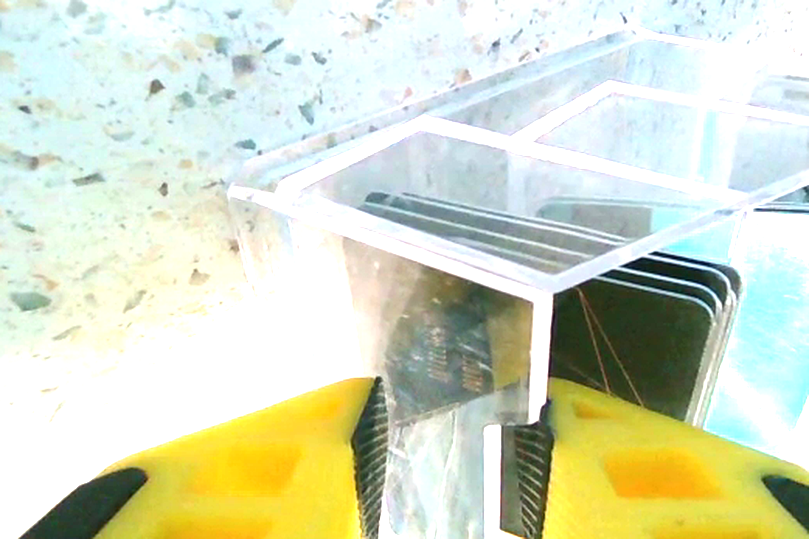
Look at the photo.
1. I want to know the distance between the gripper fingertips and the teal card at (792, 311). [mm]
63 mm
